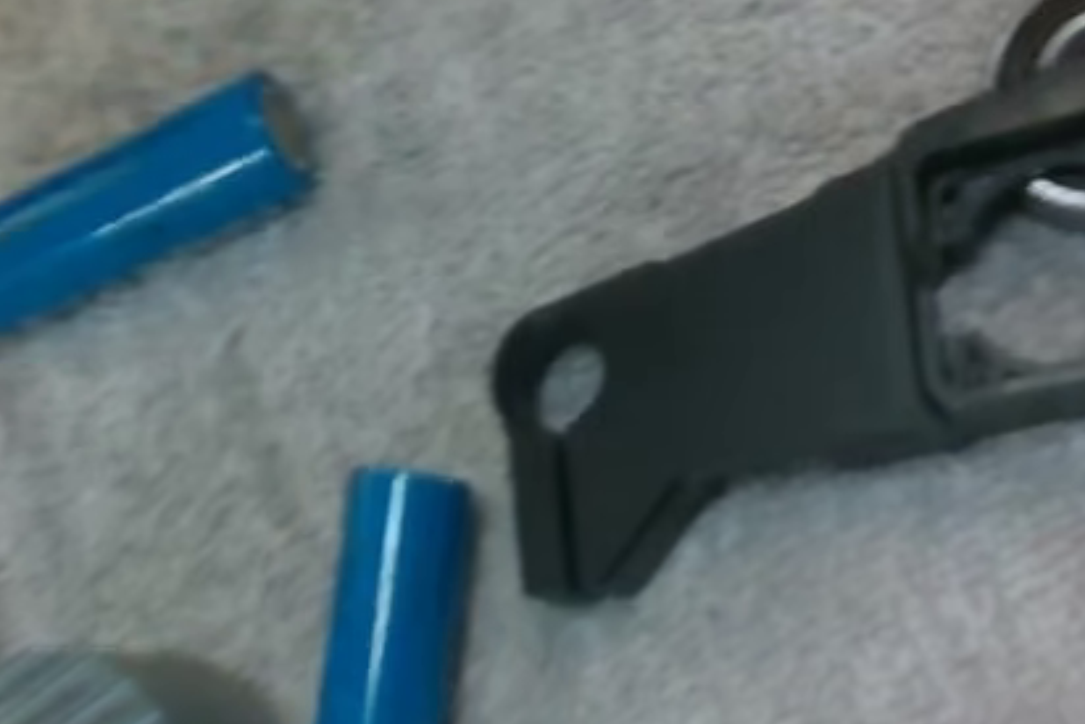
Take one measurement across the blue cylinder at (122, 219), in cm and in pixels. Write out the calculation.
Physical size ~ 1.8 cm
Endpoints: (90, 155), (143, 261)
Size in the image = sqrt((143 - 90)**2 + (261 - 155)**2) = 119 px
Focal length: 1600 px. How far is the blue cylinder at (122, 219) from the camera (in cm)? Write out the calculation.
Depth = focal length * physical size / size in the image = 1600 * 1.8 / 119 = 24.2 cm
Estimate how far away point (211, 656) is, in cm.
24.9
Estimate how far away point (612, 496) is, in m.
0.21
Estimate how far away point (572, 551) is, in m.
0.21
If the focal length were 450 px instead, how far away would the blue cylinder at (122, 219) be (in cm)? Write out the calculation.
Depth = focal length * physical size / size in the image = 450 * 1.8 / 119 = 6.8 cm
